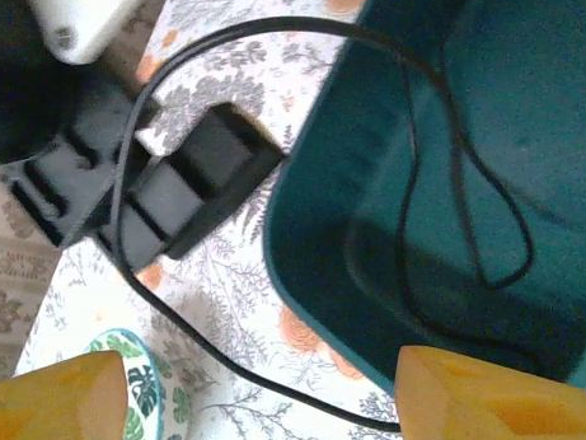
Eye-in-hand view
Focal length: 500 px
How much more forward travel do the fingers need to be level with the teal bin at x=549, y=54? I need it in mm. 182 mm
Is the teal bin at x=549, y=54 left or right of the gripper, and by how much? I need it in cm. right 14.9 cm
